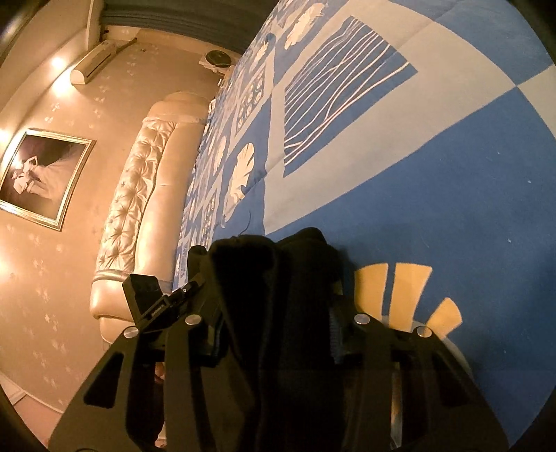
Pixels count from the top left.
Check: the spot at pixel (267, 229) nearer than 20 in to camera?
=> Yes
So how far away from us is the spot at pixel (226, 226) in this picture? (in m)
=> 0.339 m
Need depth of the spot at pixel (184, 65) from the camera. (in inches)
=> 77.2 in
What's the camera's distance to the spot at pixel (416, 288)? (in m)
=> 0.074 m
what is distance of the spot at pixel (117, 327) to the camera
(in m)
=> 0.914 m
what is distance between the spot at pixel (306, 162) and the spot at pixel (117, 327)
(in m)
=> 1.404 m
